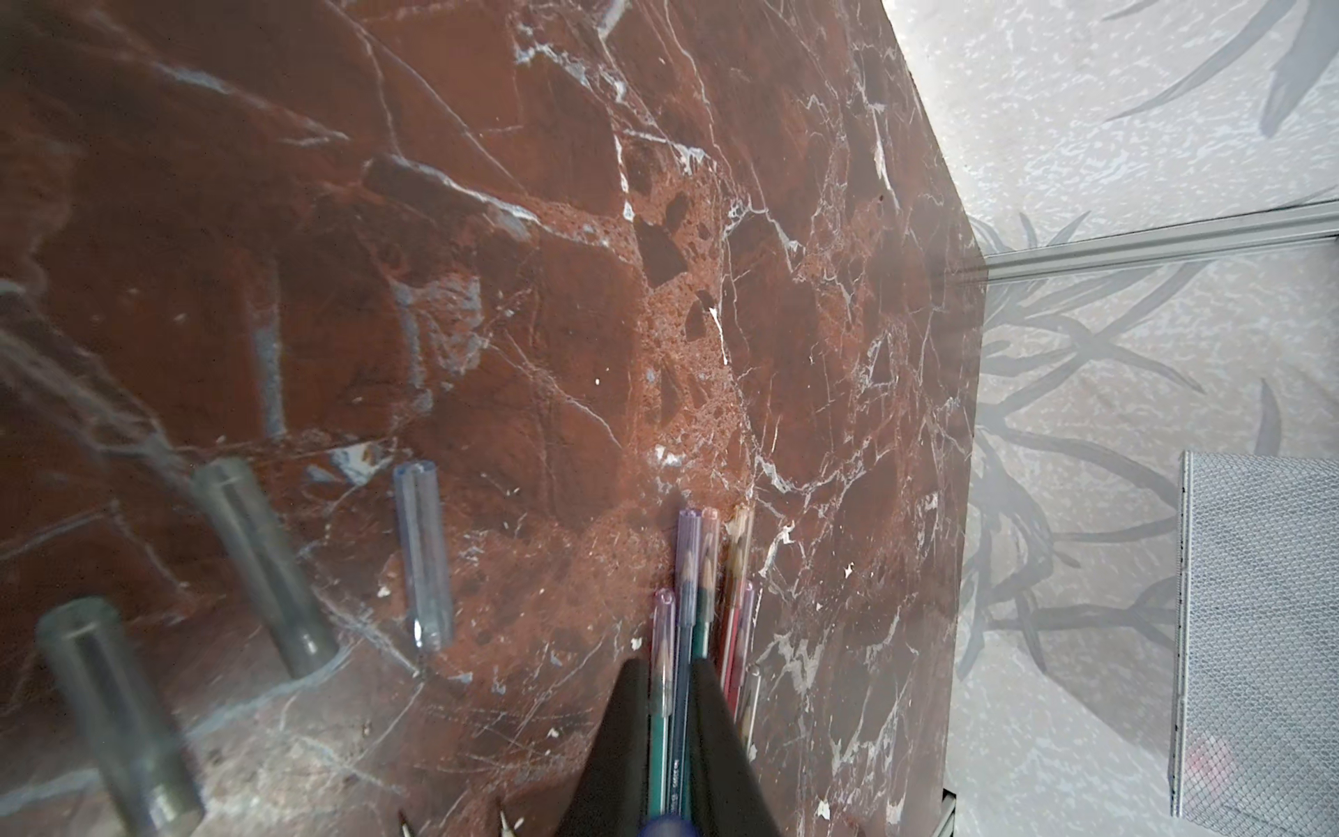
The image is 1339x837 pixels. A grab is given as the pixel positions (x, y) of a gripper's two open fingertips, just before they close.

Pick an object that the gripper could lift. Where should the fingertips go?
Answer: [[351, 582], [480, 536]]

